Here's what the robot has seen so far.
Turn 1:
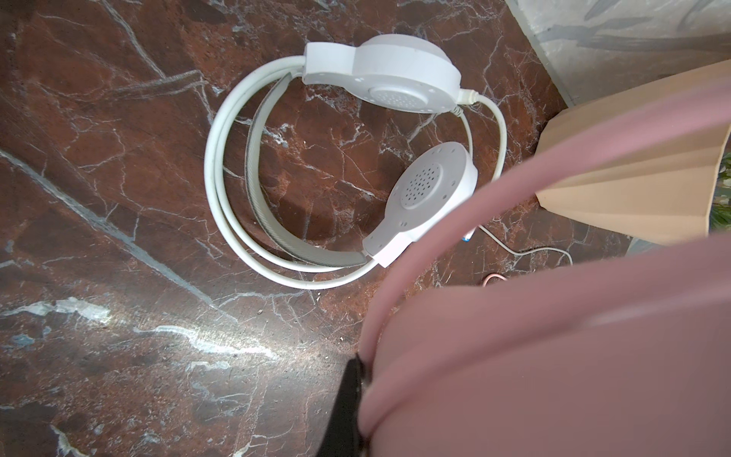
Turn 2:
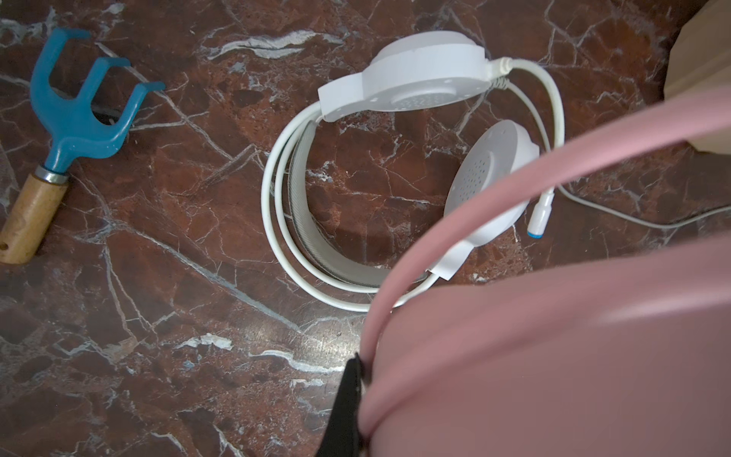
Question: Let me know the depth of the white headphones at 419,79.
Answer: approx. 0.162 m

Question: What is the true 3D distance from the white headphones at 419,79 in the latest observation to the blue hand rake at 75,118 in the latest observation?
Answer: approx. 0.277 m

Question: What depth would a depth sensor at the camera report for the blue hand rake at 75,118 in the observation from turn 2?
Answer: approx. 0.211 m

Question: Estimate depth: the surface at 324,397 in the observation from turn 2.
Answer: approx. 0.288 m

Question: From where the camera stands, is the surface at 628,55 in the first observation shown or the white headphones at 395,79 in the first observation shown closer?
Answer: the white headphones at 395,79 in the first observation shown

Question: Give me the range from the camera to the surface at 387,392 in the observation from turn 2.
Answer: approx. 0.069 m

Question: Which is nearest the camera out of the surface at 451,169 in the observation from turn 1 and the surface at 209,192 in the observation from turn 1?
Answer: the surface at 209,192 in the observation from turn 1

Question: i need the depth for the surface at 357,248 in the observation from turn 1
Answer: approx. 0.292 m

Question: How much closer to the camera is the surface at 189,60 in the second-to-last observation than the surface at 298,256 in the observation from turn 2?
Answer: 0.064 m

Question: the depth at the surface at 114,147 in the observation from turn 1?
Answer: approx. 0.186 m

